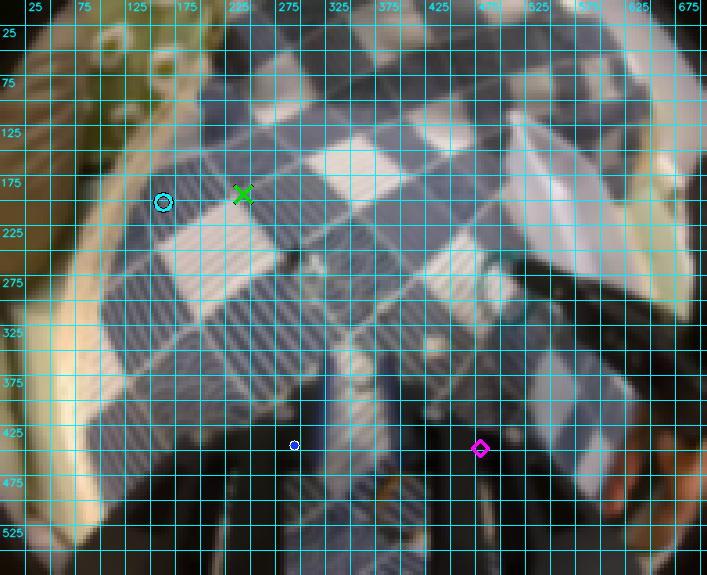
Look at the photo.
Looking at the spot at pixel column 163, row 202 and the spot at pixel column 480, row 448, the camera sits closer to the spot at pixel column 480, row 448.
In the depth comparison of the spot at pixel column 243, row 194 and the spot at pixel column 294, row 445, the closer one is the spot at pixel column 294, row 445.
